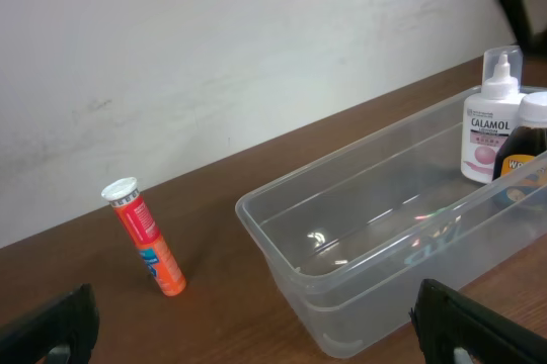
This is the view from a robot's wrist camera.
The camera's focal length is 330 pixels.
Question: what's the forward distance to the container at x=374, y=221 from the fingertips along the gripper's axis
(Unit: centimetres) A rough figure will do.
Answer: 24

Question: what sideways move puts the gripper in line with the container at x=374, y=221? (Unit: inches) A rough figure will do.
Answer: 5 to the right

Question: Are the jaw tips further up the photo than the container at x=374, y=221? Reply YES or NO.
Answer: NO

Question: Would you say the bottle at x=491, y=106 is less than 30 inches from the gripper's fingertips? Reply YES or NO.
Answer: YES

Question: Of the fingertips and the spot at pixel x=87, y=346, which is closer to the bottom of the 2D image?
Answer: the spot at pixel x=87, y=346

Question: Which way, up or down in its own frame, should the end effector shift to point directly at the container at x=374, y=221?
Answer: down

